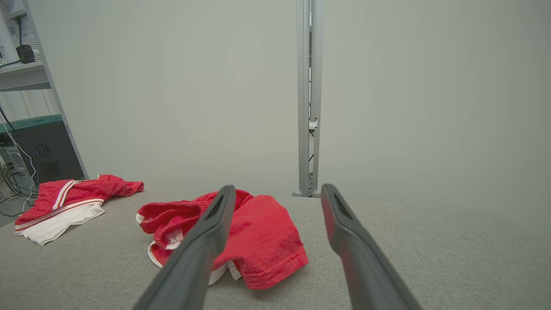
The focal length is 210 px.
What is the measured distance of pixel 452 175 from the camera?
2.142ft

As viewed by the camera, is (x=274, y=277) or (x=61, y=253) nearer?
(x=274, y=277)

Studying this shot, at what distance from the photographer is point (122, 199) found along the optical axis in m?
0.505

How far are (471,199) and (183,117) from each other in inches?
39.78

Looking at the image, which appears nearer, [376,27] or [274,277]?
[274,277]

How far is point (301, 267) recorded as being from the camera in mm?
274

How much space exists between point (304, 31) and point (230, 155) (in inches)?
18.15

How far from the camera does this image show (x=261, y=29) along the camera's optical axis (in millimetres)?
615

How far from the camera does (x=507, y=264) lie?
10.42 inches

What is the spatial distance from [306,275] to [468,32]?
28.26 inches

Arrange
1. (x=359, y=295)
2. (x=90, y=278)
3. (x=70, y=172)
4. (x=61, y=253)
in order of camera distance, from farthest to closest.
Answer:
(x=70, y=172)
(x=61, y=253)
(x=90, y=278)
(x=359, y=295)

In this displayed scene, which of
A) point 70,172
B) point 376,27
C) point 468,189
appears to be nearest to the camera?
point 376,27

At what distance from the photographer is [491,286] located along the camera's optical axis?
234 mm

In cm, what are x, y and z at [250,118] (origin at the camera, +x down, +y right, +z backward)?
(-17.9, -8.4, -71.8)

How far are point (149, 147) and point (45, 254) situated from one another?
1.901 ft

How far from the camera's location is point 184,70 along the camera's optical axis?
2.293 feet

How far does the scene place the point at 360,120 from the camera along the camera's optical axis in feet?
2.160

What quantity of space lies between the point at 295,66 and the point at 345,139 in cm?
27.5

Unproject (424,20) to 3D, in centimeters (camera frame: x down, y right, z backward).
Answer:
(-39.2, 38.7, -53.1)

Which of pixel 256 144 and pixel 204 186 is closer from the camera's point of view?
pixel 256 144

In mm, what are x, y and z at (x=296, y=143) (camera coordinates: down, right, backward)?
(-97, 73, -719)

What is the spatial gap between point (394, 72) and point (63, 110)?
123.0 centimetres

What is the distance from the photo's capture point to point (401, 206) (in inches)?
17.18
